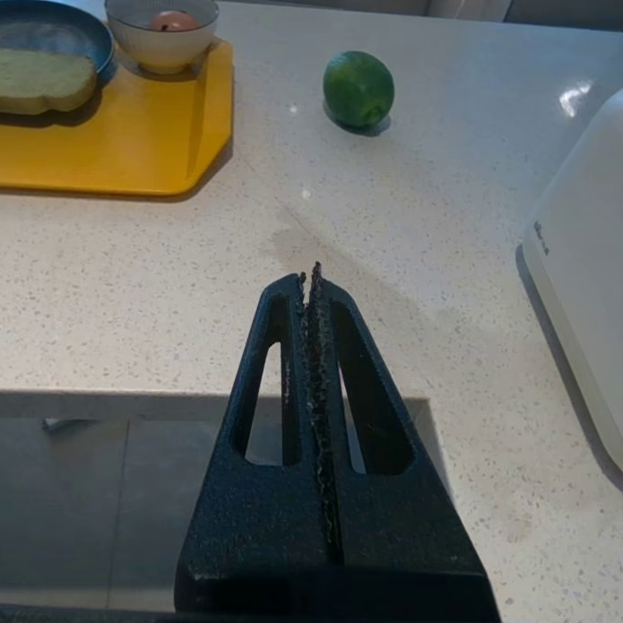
is the lime thinner than 6 centimeters across
Write 1 for yes and 0 for no. Don't guess: give 'null' if it isn't shown. Answer: 0
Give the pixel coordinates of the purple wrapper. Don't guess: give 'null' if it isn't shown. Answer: null
